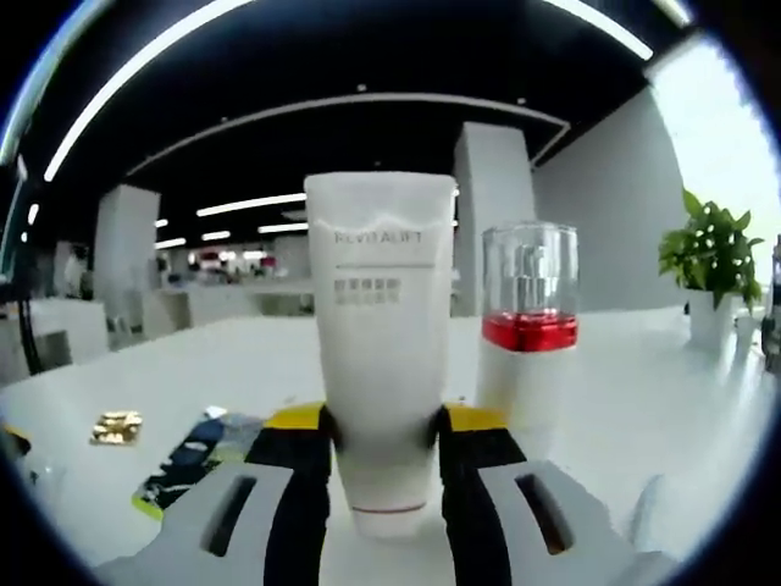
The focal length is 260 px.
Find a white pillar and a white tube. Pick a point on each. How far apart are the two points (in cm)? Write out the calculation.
White pillar: at (492, 170), depth ≈ 221.9 cm
White tube: at (381, 226), depth ≈ 8.1 cm
Difference across the image ≈ 158.2 cm
Depth difference = 221.9 − 8.1 = 213.8 cm
Total distance = √(difference across the image² + depth difference²) = √(158.2² + 213.8²) = 266.0 cm
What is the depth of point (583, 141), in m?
1.72
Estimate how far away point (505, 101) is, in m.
1.88
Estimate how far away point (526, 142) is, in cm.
234.0
